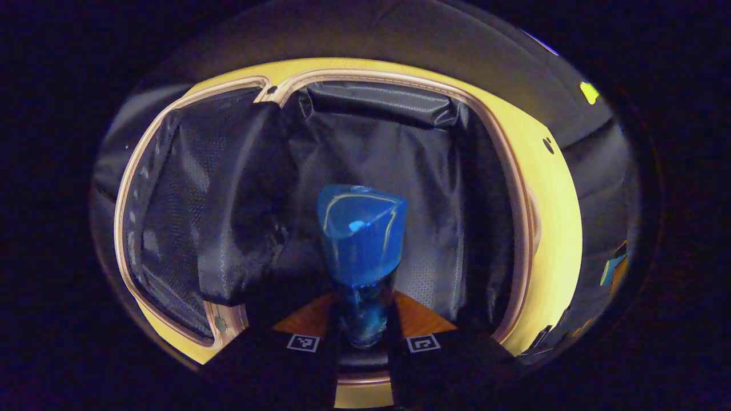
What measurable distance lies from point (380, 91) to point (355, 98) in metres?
0.028

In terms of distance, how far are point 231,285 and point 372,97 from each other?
218mm

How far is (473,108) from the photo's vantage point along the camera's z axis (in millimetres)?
150

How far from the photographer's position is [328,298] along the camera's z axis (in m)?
0.118

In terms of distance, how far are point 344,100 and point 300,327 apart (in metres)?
0.219

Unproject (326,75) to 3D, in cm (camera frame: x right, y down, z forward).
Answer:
(-3.7, -15.1, 13.0)

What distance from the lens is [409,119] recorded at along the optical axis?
0.178 metres

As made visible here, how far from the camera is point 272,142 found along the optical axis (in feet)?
0.387

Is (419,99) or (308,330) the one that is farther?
(419,99)

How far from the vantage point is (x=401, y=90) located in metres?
0.152

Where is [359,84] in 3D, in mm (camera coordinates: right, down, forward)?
(-5, -148, 147)

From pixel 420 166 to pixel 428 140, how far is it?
0.139 feet

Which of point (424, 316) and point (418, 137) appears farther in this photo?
point (418, 137)

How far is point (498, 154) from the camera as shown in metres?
0.138

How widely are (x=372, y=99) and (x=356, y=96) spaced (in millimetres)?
17

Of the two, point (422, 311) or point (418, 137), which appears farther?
point (418, 137)

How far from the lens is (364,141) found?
0.180 m

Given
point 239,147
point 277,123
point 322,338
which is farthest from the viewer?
point 277,123

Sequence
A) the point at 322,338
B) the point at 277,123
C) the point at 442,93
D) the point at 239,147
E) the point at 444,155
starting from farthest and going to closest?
the point at 444,155, the point at 442,93, the point at 277,123, the point at 239,147, the point at 322,338

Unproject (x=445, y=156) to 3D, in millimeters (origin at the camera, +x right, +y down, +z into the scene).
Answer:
(94, -71, 190)

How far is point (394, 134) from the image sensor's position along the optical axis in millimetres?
185

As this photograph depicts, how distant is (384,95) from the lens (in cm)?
15.6

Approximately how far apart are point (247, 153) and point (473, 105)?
225 mm
